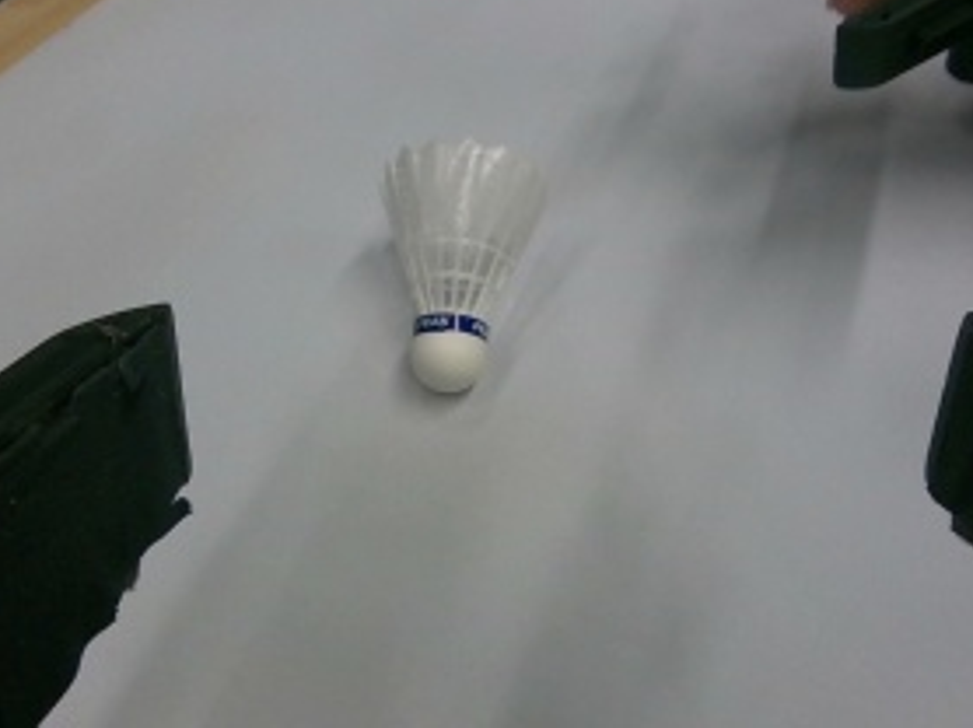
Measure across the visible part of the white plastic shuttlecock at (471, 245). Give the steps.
Actual span ≈ 6.9 cm
Edge pixels: (457, 144), (486, 349)
Apparent span = √((486 - 457)² + (349 - 144)²) = 207 px
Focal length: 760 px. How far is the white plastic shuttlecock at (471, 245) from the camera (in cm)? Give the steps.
Depth = focal length × actual span / apparent span = 760 × 6.9 / 207 = 25.3 cm
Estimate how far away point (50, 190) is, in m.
0.34
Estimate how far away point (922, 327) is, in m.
0.27
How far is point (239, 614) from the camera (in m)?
0.22
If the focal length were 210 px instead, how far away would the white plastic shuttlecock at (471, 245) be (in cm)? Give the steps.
Depth = focal length × actual span / apparent span = 210 × 6.9 / 207 = 7.0 cm
